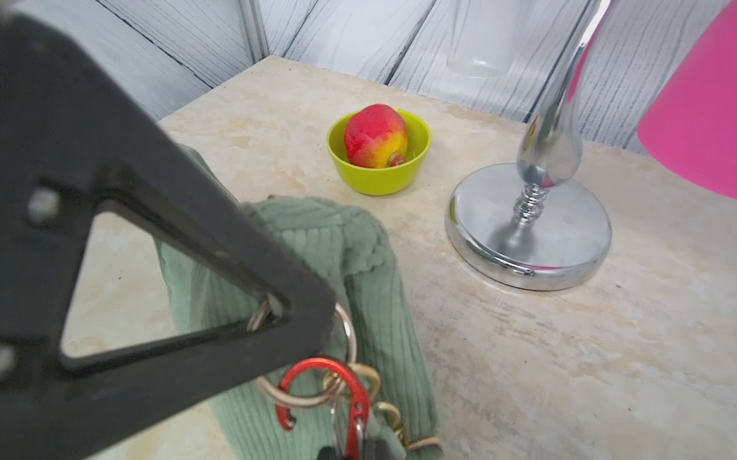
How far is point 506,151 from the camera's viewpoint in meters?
0.428

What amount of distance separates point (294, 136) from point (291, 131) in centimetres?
1.2

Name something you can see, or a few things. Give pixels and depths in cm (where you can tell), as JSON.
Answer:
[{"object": "red carabiner clasp", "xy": [316, 364], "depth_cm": 9.2}, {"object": "sage-green corduroy zip pouch", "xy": [366, 271]}]

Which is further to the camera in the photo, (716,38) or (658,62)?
(658,62)

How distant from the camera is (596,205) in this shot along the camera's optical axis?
33.9 cm

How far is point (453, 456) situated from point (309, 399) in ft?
0.552

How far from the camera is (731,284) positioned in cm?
30.5

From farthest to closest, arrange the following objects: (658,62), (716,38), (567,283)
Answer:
(658,62) > (567,283) > (716,38)

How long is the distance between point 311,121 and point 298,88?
0.306 ft

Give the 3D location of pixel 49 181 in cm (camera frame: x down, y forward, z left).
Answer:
(-0.6, 4.6, 4.5)

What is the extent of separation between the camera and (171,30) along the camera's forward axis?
19.90 inches

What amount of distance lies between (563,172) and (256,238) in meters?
0.277

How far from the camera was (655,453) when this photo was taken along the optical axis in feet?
0.739

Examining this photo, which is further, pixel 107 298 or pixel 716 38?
pixel 107 298

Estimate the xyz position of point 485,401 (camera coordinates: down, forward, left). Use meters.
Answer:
(0.113, 0.245, -0.081)

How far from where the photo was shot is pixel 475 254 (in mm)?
314

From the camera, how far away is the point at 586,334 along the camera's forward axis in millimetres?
277

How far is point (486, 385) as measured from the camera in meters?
0.252
